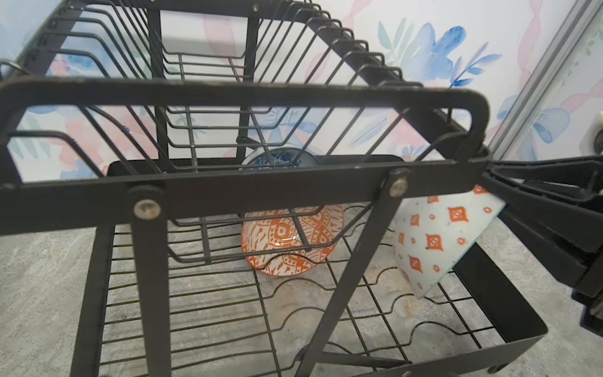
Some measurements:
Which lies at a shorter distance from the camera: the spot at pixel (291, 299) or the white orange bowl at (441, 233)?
white orange bowl at (441, 233)
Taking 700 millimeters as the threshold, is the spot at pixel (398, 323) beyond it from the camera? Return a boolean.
False
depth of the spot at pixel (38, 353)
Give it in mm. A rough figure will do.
273
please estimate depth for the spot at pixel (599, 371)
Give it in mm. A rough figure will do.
388
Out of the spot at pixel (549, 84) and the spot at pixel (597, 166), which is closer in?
spot at pixel (597, 166)
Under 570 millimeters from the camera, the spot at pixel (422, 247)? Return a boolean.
True
